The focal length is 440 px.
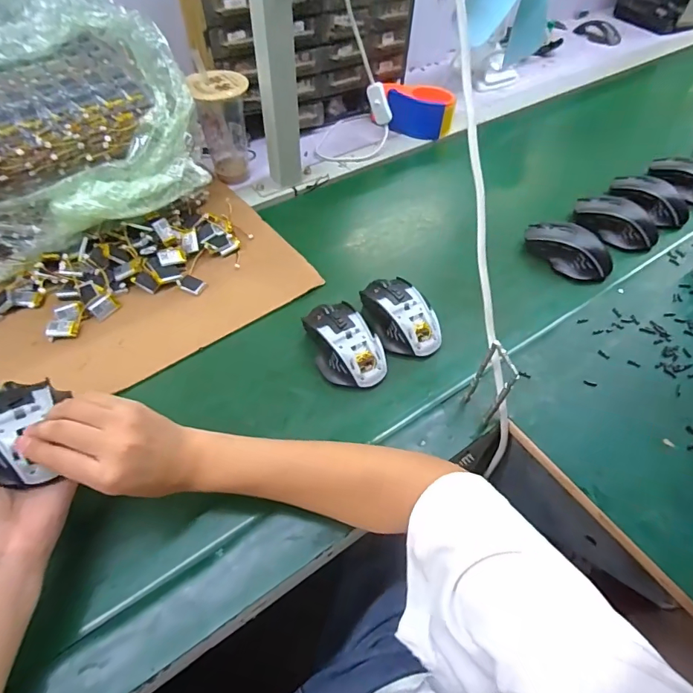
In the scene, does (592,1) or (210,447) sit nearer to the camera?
(210,447)

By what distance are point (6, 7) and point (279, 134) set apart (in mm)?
359

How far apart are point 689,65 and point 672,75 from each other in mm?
123

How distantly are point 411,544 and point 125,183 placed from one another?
48.9cm

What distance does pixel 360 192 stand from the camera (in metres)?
0.705

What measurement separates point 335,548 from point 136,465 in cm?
19.7

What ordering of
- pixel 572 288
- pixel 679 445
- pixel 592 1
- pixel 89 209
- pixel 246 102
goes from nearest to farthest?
1. pixel 679 445
2. pixel 89 209
3. pixel 572 288
4. pixel 246 102
5. pixel 592 1

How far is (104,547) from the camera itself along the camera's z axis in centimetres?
38.1

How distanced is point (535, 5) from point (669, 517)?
0.917m

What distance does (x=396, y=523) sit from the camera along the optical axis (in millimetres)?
363

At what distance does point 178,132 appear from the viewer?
528 mm

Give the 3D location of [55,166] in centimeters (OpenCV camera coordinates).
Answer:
(-32.7, -20.3, 49.9)

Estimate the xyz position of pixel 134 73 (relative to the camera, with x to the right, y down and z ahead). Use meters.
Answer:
(-0.264, -0.338, 0.551)

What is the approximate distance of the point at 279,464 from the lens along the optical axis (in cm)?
38.0

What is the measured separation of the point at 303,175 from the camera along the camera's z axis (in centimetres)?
70.6

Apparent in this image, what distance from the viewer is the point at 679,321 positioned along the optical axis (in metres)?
0.539

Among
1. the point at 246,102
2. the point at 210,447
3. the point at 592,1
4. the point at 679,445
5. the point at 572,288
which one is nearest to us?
the point at 210,447

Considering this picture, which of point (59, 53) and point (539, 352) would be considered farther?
point (59, 53)

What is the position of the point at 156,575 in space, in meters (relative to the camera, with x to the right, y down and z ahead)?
(-0.160, 0.193, 0.374)

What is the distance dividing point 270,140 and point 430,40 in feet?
2.078

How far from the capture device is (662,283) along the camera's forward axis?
58.0 centimetres

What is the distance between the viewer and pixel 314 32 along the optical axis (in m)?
0.684

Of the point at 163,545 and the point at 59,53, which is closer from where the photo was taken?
the point at 163,545
